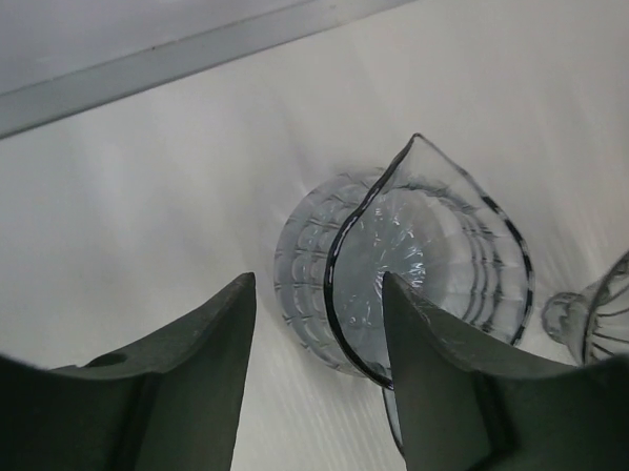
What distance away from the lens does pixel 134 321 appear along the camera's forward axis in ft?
0.721

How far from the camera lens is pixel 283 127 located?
230 millimetres

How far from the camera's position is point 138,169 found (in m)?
0.222

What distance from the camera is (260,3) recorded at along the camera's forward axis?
0.735ft

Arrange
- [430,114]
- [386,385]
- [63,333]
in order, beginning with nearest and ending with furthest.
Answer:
[386,385] → [63,333] → [430,114]

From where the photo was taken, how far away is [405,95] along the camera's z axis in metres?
0.238

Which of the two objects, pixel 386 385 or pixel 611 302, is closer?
pixel 386 385

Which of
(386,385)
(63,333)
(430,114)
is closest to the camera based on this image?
(386,385)

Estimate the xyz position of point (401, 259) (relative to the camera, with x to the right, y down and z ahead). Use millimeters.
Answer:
(50, 13, 235)

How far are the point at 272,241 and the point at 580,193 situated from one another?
19.0cm

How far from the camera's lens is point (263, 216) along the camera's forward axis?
0.747ft

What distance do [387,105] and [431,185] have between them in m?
0.102

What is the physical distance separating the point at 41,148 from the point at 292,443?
0.208 meters

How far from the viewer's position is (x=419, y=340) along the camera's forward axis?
0.295ft

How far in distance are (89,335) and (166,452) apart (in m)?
0.178

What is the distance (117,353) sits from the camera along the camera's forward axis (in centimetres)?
8.2

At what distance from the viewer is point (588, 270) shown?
247 millimetres

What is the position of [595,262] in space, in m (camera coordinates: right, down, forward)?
(0.174, 0.016, 0.247)

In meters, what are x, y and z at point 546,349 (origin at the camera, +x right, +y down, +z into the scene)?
(0.140, 0.069, 0.243)

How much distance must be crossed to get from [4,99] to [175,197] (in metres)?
0.102

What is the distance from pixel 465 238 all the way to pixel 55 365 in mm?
235

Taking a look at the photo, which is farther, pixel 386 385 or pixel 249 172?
pixel 249 172

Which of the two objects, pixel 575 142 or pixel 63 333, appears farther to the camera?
pixel 575 142
